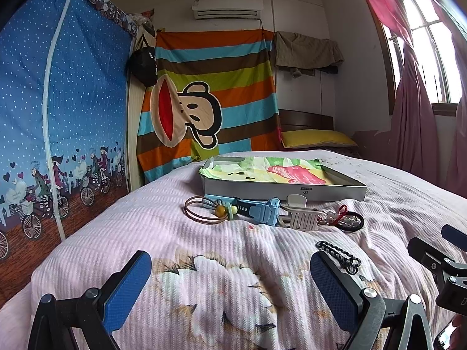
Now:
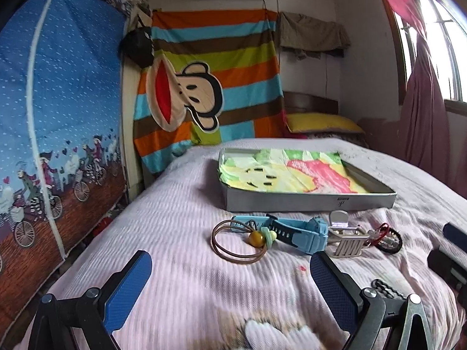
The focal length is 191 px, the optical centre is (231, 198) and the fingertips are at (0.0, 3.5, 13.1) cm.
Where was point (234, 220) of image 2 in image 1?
[205, 197]
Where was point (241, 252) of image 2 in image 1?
[205, 216]
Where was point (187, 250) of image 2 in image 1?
[164, 210]
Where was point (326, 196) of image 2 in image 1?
[290, 185]
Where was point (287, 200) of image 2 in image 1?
[254, 189]
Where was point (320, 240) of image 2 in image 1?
[271, 211]
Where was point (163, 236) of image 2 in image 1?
[149, 204]
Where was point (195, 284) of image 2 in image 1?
[166, 230]
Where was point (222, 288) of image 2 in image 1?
[184, 235]
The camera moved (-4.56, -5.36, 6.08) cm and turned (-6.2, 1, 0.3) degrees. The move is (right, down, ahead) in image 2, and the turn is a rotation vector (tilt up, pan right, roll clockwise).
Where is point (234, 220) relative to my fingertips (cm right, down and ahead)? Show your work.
Match in image 1: (205, 197)
Lens distortion: small
Corrected for the turn = (205, 197) rotated by (6.2, -1, -0.3) degrees = (201, 176)
Shift in y = 176 - 220 = -44 px
Pixels from centre = 176 - 198 = -22 px
Depth = (focal length × move down - pixels from centre × move ahead) / shift = (191 × (-5.36) - (-22) × 6.08) / (-44) = (-1023.76 - (-133.76)) / (-44) = -890 / (-44) = 20.2 cm
Right of the camera = (x - centre x) × depth / focal length = (234 - 231) × 20.2 / 191 = 0.3 cm
Down from the camera = (y - centre y) × depth / focal length = (220 - 198) × 20.2 / 191 = 2.3 cm
From the fingertips = (right, down, depth) - fingertips = (0.3, 2.3, 20.2) - (0.0, 3.5, 13.1) = (0.3, -1.2, 7.1) cm
Would the fingertips close on that exact spot? no
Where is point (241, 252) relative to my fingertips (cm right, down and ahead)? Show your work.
Match in image 1: (205, 216)
Lens distortion: small
Corrected for the turn = (205, 216) rotated by (6.2, -1, -0.3) degrees = (202, 195)
Shift in y = 195 - 252 = -57 px
Pixels from centre = 195 - 198 = -3 px
Depth = (focal length × move down - pixels from centre × move ahead) / shift = (191 × (-5.36) - (-3) × 6.08) / (-57) = (-1023.76 - (-18.24)) / (-57) = -1005.52 / (-57) = 17.6 cm
Right of the camera ≈ 1.0 cm
Down from the camera ≈ 5.2 cm
From the fingertips = (right, down, depth) - fingertips = (1.0, 5.2, 17.6) - (0.0, 3.5, 13.1) = (1.0, 1.7, 4.5) cm
Would the fingertips close on that exact spot? no
